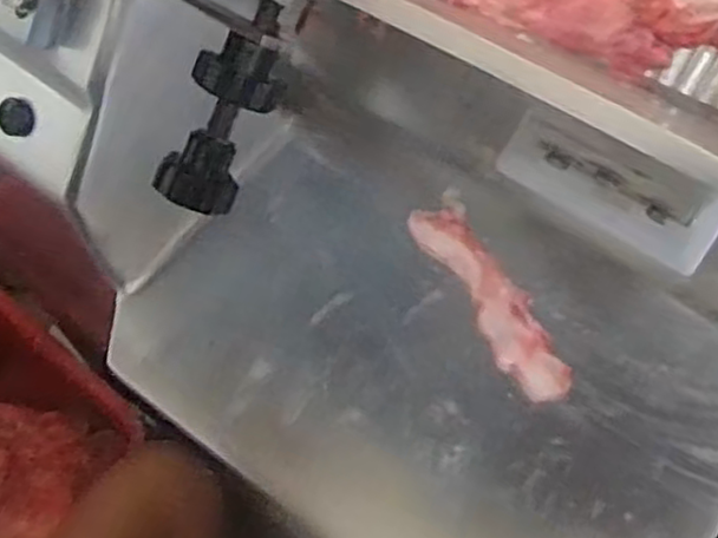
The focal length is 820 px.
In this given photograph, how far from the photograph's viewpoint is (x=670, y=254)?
469mm

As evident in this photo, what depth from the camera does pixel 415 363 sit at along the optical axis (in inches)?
18.03

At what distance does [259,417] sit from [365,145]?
0.191m

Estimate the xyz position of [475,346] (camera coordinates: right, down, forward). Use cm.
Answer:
(6.5, 4.3, 46.0)

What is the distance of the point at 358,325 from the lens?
47.0cm

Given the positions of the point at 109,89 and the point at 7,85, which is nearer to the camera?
the point at 109,89

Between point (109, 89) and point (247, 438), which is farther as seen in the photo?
point (247, 438)

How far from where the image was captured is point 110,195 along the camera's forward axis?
17.11 inches

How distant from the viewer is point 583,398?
44.2cm

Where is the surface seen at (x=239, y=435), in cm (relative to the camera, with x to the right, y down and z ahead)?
(-6.5, 9.1, 44.3)

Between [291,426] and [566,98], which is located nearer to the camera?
[566,98]

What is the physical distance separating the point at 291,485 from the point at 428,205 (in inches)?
7.39

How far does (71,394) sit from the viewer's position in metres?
1.008

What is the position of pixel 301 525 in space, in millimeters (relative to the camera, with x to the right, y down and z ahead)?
(-30, 134, 424)

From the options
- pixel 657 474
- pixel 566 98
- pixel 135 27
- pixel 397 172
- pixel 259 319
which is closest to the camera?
pixel 566 98

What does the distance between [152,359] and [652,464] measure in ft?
0.906

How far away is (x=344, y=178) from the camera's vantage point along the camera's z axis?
0.516 metres

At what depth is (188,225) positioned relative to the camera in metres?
0.492

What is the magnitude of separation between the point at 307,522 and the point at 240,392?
0.263 ft

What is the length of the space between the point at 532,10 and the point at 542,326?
172 mm

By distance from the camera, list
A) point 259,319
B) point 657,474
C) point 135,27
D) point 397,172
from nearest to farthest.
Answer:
1. point 135,27
2. point 657,474
3. point 259,319
4. point 397,172

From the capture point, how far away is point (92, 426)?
3.269ft

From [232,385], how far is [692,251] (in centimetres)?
27.0
